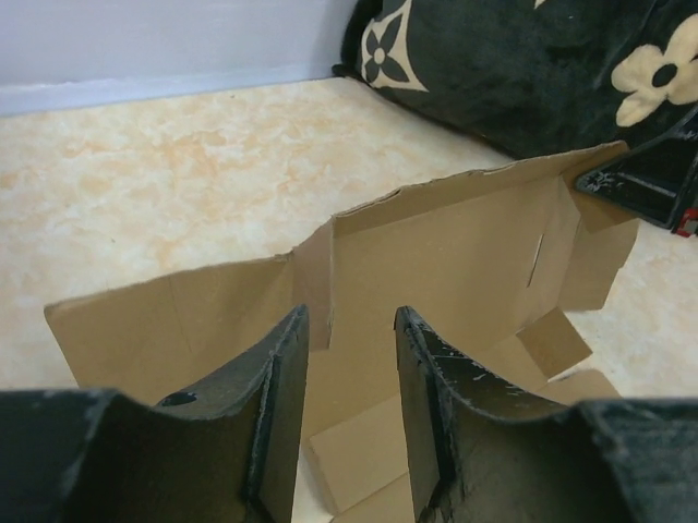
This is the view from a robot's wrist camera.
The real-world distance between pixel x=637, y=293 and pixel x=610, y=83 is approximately 263 mm.
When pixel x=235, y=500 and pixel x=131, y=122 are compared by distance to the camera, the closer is pixel x=235, y=500.
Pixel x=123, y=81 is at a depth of 506 mm.
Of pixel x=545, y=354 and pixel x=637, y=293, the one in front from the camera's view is pixel x=545, y=354.
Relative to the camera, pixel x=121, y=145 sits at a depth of 459 mm.
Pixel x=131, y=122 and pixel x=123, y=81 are 68 mm apart.
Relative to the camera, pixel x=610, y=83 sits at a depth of 480 mm.
